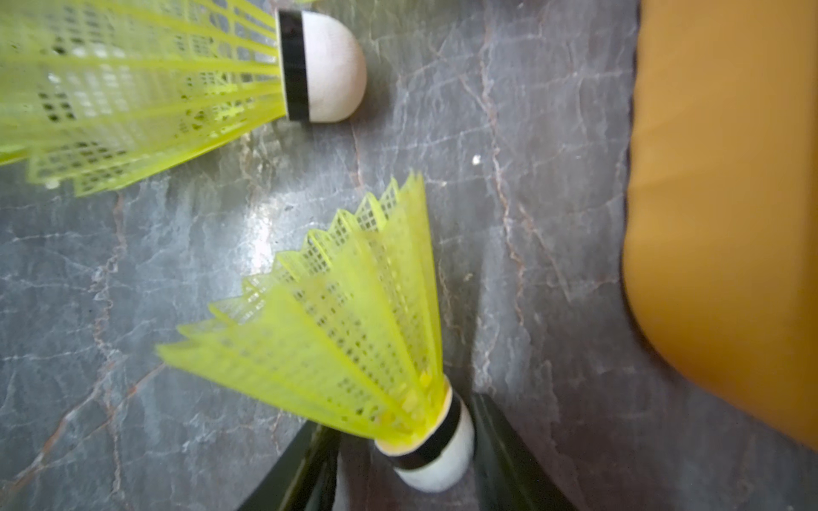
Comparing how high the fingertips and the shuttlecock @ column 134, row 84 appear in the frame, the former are lower.
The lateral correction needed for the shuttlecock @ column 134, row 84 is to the left.
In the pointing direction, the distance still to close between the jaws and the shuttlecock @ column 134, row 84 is 1.0cm.
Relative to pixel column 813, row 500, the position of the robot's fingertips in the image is higher.
